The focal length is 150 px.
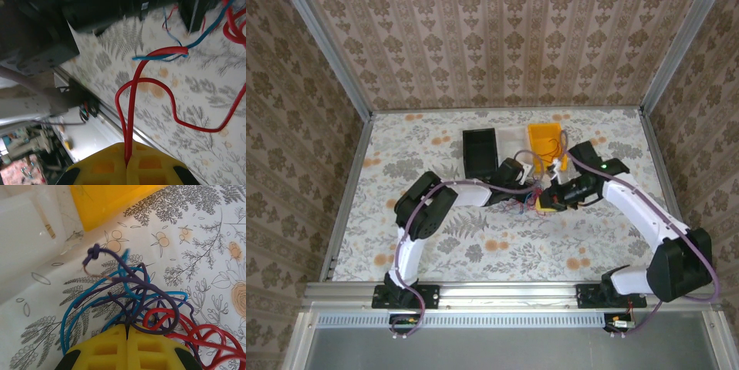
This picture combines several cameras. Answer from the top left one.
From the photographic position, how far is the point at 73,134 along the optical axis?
764 mm

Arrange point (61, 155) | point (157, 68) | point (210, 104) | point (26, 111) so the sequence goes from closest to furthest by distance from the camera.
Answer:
point (210, 104)
point (157, 68)
point (26, 111)
point (61, 155)

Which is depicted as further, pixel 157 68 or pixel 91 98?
pixel 91 98

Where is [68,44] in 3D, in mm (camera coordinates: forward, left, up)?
(136, 50, 43)

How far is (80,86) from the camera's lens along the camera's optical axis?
53.9cm

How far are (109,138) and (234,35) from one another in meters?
0.403

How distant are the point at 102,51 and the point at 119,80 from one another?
0.303 feet

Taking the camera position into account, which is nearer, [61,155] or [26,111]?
[26,111]

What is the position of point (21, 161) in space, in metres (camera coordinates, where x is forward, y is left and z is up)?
(3.216, 2.221, -1.490)

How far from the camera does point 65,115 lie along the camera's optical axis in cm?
77.1

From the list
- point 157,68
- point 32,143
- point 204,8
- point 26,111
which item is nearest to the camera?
point 204,8

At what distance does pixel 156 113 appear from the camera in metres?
0.298

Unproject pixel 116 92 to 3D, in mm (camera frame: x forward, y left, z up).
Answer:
(381, 20, 1)

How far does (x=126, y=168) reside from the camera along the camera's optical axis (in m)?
0.063

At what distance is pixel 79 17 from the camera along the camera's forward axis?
0.129 meters

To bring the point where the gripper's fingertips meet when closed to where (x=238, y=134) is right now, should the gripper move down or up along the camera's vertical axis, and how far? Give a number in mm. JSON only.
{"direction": "down", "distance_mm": 20}

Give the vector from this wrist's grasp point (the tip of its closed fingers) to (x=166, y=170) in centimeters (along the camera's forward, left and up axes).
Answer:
(-3.3, -1.6, 0.4)

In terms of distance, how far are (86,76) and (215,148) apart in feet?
1.291

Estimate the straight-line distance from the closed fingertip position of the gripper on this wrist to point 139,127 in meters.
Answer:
0.260

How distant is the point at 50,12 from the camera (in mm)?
119

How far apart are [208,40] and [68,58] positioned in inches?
6.91

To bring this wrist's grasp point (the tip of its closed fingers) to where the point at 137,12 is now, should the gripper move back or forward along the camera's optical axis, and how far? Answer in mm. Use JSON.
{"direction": "forward", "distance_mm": 41}

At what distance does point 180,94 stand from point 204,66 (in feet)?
0.190

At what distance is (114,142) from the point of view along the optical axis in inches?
17.81

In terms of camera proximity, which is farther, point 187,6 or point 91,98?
point 91,98

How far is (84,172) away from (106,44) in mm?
337

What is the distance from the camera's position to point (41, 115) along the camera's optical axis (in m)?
0.400
